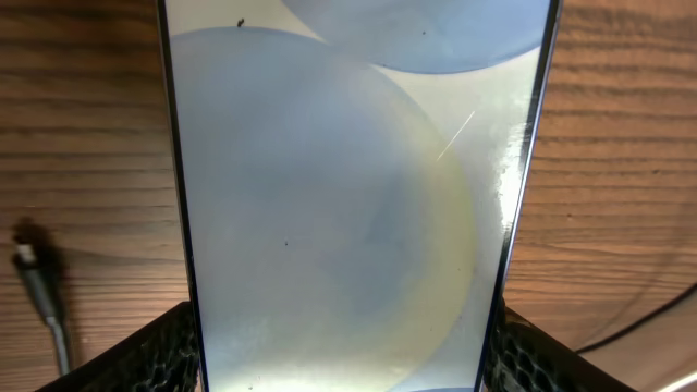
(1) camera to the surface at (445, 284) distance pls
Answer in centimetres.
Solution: 8.1 cm
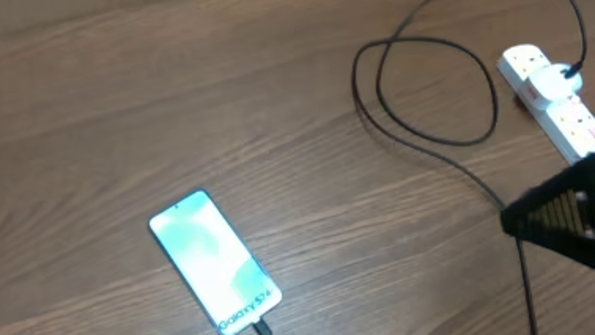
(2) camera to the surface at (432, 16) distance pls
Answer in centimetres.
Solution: 77.3 cm
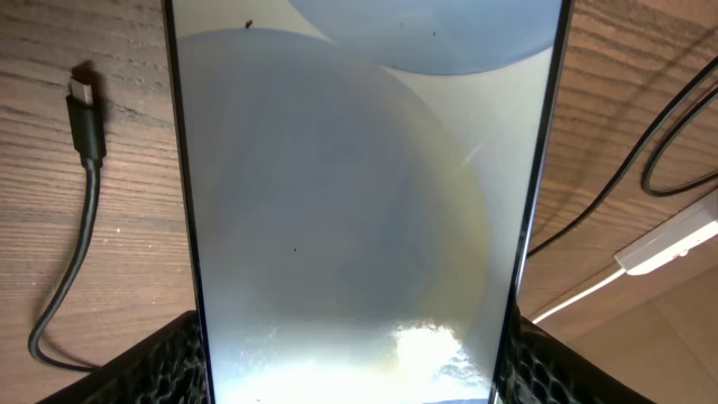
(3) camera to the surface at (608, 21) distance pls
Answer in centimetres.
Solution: 16.3 cm
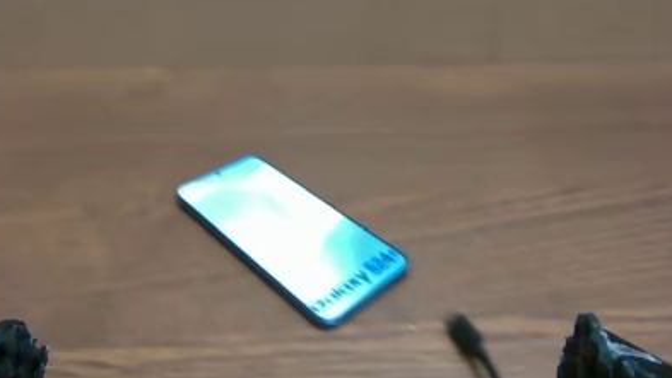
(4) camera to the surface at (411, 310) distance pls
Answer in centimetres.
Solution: 32.6 cm
